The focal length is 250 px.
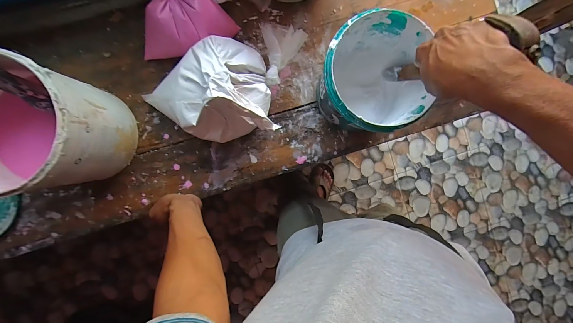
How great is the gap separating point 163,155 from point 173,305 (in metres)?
0.318

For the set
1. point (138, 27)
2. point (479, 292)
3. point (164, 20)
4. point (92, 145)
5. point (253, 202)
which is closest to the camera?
point (479, 292)

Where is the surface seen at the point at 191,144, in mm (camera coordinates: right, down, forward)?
(-189, -33, 502)

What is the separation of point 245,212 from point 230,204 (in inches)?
3.33

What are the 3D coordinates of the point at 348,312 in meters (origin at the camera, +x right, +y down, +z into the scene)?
(0.049, 0.121, 0.203)

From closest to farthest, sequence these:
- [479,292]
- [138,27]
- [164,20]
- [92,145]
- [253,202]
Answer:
[479,292], [92,145], [164,20], [138,27], [253,202]

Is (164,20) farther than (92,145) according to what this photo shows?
Yes

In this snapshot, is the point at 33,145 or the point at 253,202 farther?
the point at 253,202

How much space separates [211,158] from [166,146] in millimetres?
92

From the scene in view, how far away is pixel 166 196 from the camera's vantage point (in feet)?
1.577

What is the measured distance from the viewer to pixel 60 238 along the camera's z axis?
0.503m

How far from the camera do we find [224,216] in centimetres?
125.5

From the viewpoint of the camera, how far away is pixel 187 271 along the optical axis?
30.0cm

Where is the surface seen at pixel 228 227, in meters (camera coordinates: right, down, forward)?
(-0.288, 0.329, 1.259)

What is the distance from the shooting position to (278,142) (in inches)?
20.15

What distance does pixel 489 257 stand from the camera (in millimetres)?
1340

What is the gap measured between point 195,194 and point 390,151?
3.460ft

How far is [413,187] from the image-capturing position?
51.17 inches

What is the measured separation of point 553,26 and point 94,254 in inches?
66.54

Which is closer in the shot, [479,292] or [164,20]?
[479,292]

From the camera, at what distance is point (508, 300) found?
53.57 inches

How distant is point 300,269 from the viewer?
1.011ft

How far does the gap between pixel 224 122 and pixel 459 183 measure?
1.346 metres
